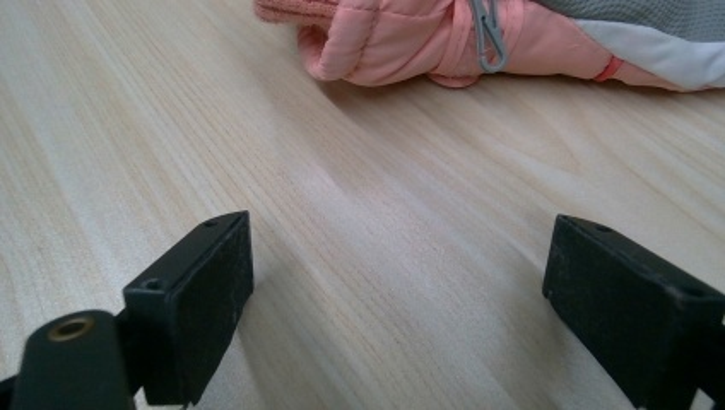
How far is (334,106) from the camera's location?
0.444ft

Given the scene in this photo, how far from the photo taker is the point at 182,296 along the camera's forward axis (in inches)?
2.36

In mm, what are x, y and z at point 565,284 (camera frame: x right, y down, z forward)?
(45, 18, 82)

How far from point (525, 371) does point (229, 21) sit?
16.8 centimetres

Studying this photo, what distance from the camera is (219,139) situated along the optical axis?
0.420ft

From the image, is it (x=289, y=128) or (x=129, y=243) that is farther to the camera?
(x=289, y=128)

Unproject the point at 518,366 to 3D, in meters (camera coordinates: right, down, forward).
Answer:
(0.040, 0.041, 0.094)

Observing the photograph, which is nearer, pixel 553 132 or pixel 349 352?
pixel 349 352

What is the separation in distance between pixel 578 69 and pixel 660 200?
2.07 inches

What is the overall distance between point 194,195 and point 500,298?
3.82 inches

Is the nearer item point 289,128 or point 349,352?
point 349,352

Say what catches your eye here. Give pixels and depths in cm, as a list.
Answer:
- small grey clip [486,31]: 11.4 cm

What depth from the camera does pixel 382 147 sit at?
12.7 centimetres

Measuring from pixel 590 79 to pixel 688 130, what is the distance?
0.122 ft

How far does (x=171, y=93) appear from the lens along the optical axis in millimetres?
138

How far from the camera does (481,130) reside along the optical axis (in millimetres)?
131

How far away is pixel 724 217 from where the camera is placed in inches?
4.51

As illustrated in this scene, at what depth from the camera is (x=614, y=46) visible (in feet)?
0.403
